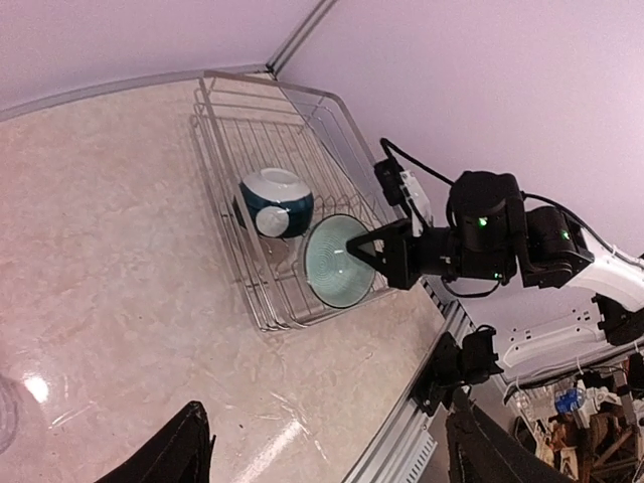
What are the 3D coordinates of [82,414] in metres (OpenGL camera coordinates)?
(-0.257, -0.183, -0.287)

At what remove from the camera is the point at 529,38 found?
1.628ft

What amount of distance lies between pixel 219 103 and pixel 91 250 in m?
0.383

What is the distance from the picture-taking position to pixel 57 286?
0.329m

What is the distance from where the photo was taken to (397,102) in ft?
2.315

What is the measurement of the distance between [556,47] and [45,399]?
90.0cm

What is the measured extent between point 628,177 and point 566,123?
16.1 centimetres

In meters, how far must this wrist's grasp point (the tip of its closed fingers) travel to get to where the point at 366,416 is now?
0.478

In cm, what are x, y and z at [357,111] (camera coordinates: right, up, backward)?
(7.8, 29.7, -76.9)

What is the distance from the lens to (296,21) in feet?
2.314

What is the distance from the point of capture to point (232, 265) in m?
0.495

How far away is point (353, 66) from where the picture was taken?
72.8cm

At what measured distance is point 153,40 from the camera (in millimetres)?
485

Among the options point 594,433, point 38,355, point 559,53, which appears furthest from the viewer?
point 594,433

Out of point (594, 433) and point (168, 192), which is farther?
point (594, 433)

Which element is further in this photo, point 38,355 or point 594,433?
point 594,433

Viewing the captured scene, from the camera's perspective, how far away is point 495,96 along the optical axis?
1.911ft

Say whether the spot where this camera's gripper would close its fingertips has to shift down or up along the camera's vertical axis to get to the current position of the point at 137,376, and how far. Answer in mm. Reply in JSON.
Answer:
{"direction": "down", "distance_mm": 102}

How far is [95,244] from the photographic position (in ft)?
1.245

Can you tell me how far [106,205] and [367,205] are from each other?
0.522m

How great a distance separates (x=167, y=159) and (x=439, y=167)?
0.527 meters

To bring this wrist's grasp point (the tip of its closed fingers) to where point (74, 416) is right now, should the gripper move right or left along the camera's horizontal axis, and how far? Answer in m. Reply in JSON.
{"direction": "left", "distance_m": 0.264}

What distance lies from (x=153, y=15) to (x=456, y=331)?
2.826 feet

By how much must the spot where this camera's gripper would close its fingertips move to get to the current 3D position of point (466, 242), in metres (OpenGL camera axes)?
(0.143, 0.051, -0.246)

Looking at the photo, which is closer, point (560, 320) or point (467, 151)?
point (560, 320)

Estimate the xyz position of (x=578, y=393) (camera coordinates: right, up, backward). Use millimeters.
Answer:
(672, -400, -710)

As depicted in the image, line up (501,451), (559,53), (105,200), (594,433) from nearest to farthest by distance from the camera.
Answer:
(501,451)
(105,200)
(559,53)
(594,433)
